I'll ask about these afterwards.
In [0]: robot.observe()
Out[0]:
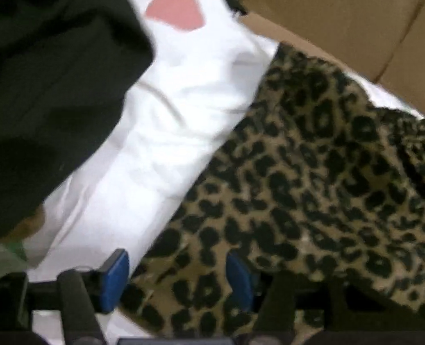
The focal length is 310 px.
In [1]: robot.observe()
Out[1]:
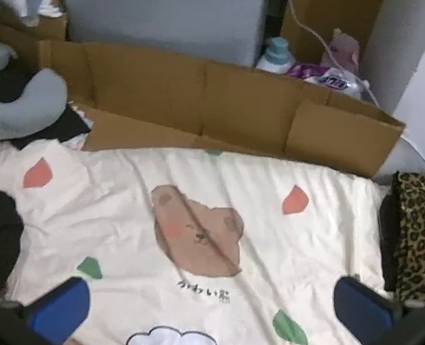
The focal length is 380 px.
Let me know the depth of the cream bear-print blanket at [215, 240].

701 mm

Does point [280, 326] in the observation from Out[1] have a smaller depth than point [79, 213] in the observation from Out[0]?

Nope

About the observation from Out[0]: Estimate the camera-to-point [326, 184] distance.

243 mm

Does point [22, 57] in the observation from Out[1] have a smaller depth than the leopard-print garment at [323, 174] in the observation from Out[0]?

Nope

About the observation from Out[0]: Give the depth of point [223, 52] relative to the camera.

311 mm

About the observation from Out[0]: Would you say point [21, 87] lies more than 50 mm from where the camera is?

Yep

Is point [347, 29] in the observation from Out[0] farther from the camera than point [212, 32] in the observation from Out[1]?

Nope

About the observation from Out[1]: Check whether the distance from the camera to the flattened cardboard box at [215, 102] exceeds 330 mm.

Yep

